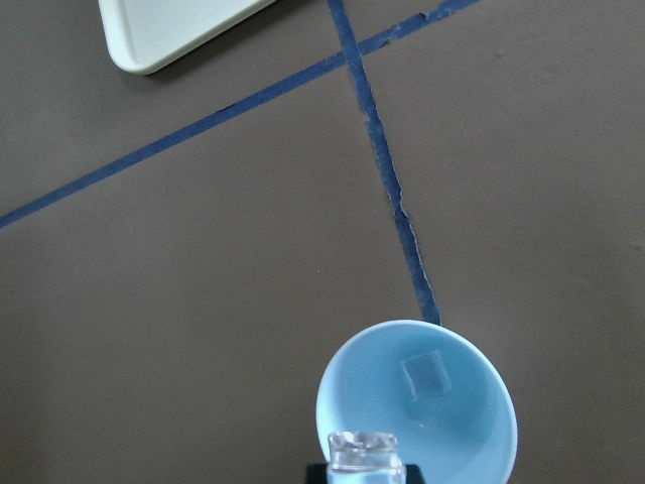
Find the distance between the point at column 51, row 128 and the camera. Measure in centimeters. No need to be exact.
39 centimeters
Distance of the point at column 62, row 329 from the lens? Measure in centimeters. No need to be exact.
36 centimeters
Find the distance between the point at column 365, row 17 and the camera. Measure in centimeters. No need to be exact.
30 centimeters
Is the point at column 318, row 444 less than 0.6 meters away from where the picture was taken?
yes
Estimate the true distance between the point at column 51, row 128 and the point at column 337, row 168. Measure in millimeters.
262 millimeters
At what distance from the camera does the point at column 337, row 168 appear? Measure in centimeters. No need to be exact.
29 centimeters
